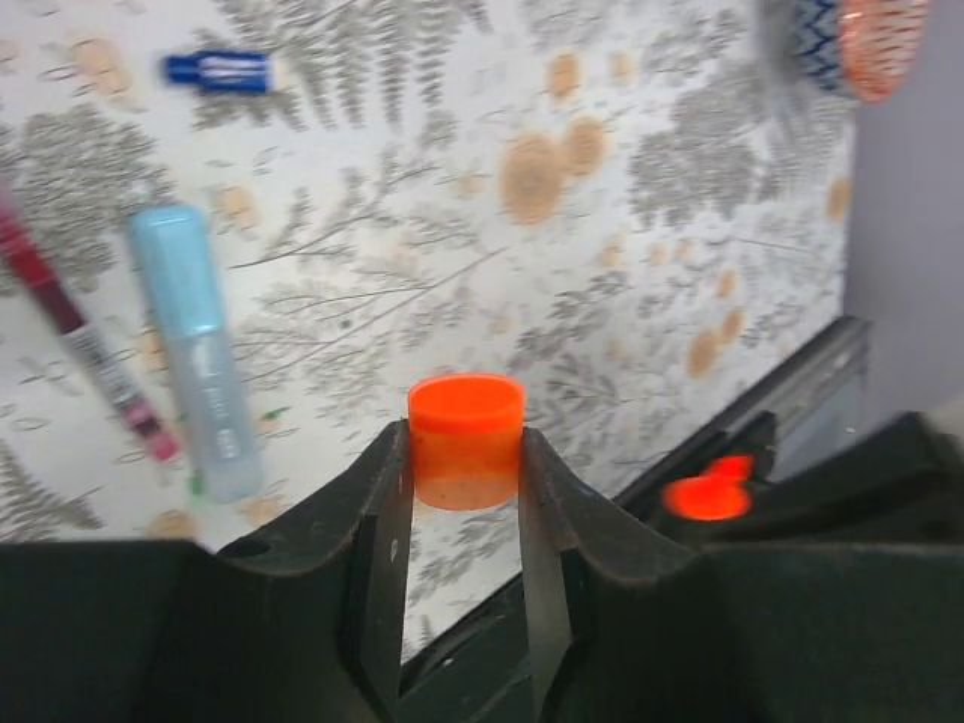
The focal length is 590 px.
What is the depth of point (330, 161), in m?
0.24
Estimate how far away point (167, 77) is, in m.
0.20
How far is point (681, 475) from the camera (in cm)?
46.3
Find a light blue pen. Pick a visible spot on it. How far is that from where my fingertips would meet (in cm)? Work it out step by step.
Where the fingertips would meet: at (464, 438), depth ~ 14.9 cm
Light blue pen: at (172, 249), depth ~ 20.0 cm
Forward = object depth - fingertip depth = 20.0 - 14.9 = 5.1 cm
Right of the fingertips ~ -10.0 cm
Down from the fingertips ~ -5.8 cm
Total distance = sqrt(forward**2 + right**2 + down**2) = sqrt(5.1**2 + (-10.0)**2 + (-5.8)**2) = 12.6 cm
